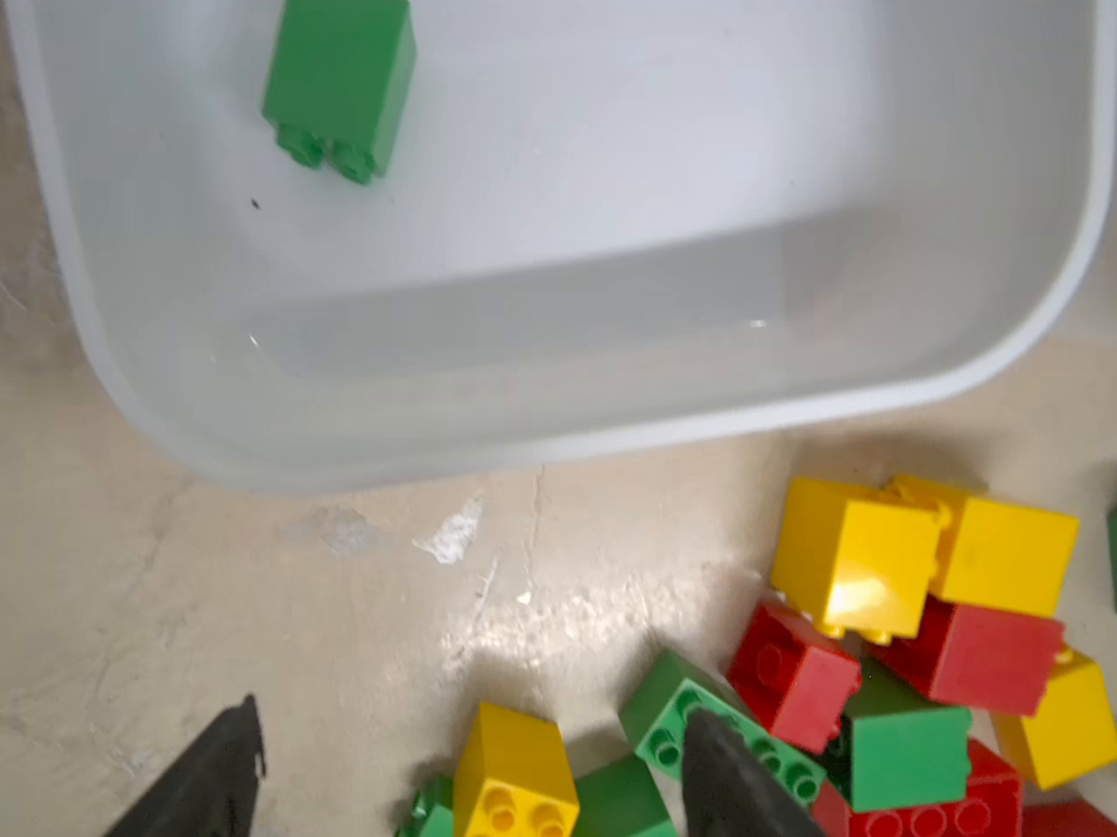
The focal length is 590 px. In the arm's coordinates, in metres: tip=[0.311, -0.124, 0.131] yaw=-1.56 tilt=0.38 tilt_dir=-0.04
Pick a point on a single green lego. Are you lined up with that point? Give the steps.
Single green lego: at (339, 67)
Where the gripper would land: (460, 531)
Offset right in the image ≈ -0.033 m
Offset up in the image ≈ 0.131 m
Image right, in the arm's axes = (cos(yaw), sin(yaw)) = (cos(-1.56), sin(-1.56)) = (0.011, -1.000)
Image up, in the arm's axes = (-sin(yaw), cos(yaw)) = (1.000, 0.011)
Move = offset right × image right + offset up × image up = -0.033 × (0.011, -1.000) + 0.131 × (1.000, 0.011) = (0.131, 0.034) m
New position = tip + move = (0.311, -0.124) + (0.131, 0.034) = (0.442, -0.090) m
Distance to move = √(0.131² + 0.034²) = 0.135 m
Lined up (within 0.02 m)? 0.135 ≥ 0.02, so no
